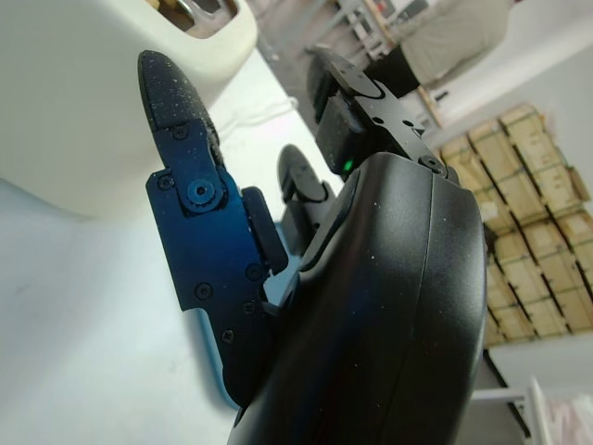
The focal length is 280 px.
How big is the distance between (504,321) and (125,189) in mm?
3472

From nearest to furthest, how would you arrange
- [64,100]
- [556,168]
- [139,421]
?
[64,100] < [139,421] < [556,168]

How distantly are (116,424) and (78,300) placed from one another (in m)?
0.085

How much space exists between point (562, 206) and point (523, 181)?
349mm

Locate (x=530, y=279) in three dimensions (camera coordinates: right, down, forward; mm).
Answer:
(2182, 545, 2492)

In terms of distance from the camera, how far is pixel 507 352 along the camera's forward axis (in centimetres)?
280.7

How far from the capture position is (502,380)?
2865 millimetres

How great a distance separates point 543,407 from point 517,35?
2669 mm

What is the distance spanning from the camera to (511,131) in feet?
7.512

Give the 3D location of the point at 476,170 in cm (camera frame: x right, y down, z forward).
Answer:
(167.1, -43.5, 247.6)

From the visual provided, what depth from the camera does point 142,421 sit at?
7.47 inches

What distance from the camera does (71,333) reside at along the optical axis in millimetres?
182

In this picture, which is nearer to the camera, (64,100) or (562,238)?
(64,100)

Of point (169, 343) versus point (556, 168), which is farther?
point (556, 168)

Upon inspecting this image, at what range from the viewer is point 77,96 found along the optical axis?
0.131 metres

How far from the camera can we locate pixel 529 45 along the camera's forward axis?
86.95 inches

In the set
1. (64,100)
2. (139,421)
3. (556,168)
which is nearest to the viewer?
(64,100)

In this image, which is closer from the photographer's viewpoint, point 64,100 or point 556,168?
point 64,100

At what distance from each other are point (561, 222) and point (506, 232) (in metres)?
0.393

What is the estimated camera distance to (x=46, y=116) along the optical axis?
0.140 meters

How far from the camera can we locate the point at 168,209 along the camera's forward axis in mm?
69

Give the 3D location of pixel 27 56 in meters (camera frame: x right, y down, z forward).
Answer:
(-0.113, -0.071, 0.117)

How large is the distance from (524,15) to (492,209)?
1.581 meters
